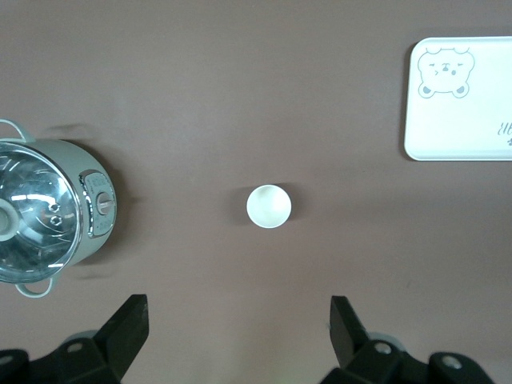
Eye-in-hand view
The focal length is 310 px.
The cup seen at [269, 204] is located 388 millimetres from the end effector's fingertips.
